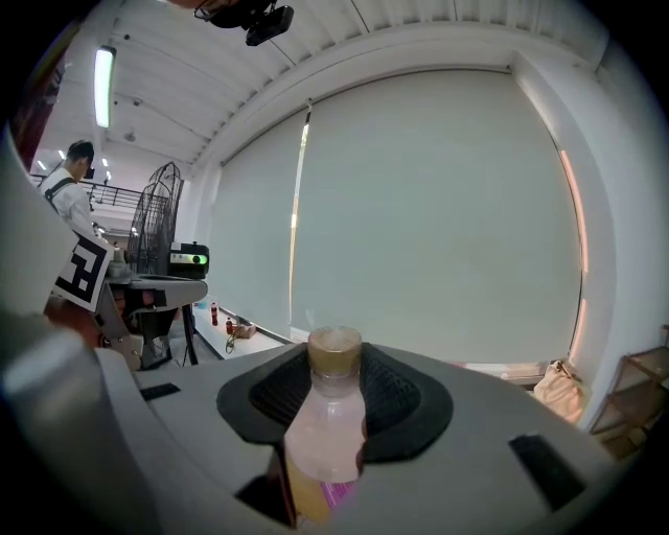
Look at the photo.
Point to the tan cap. Answer: (335, 354)
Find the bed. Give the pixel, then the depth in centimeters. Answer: Not in frame
